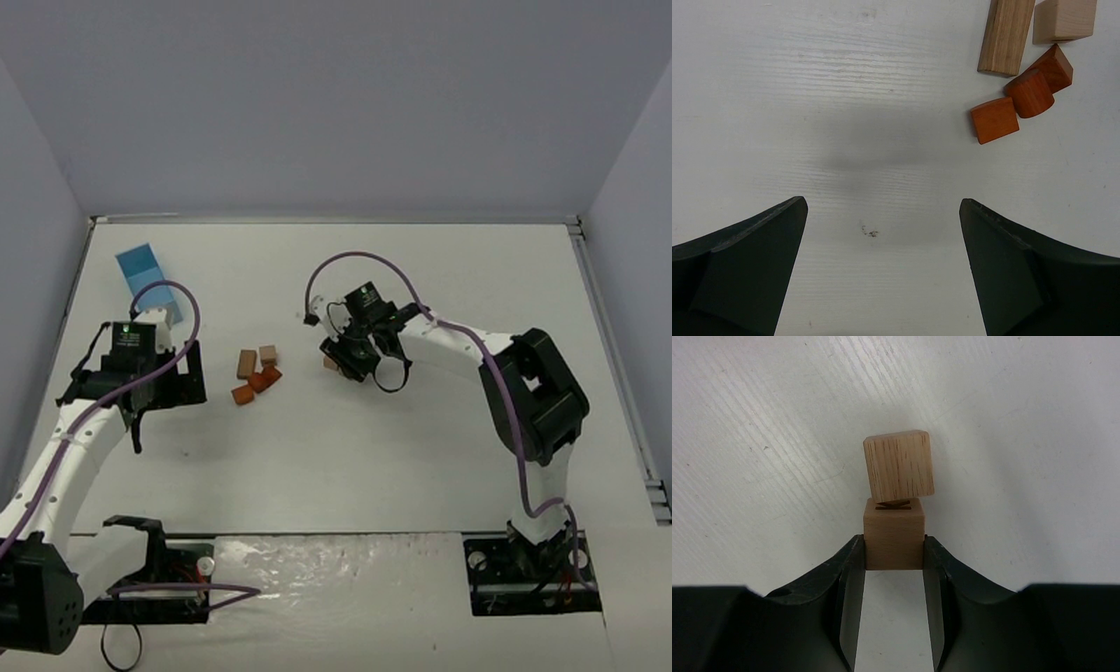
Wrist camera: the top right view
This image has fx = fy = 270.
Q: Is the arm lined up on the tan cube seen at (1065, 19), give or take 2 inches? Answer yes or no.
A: No
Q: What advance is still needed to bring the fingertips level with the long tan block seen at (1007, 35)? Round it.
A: 14 centimetres
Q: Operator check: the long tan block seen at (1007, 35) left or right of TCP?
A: Right
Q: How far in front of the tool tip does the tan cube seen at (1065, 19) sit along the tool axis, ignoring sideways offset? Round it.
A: 13 centimetres
